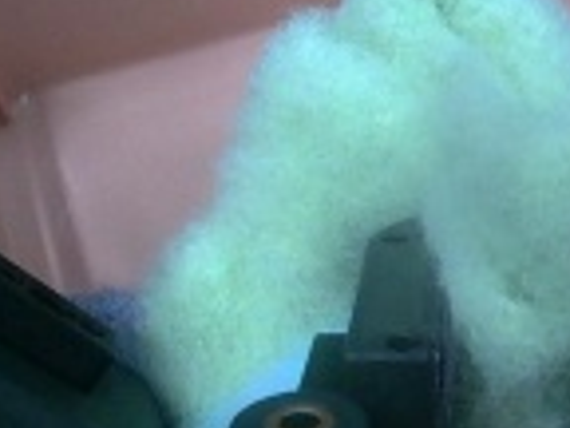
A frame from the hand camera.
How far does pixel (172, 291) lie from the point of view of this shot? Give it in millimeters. The depth is 98 mm.
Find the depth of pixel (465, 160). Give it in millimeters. Looks like 81 mm.
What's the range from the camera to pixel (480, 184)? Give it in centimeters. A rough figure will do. Roughly 8 cm from the viewpoint.
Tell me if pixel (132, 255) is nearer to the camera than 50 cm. Yes
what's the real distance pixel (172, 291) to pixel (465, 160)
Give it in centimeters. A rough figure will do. Best guess: 4 cm.
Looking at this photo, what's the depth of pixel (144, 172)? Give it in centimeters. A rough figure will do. The depth is 34 cm.
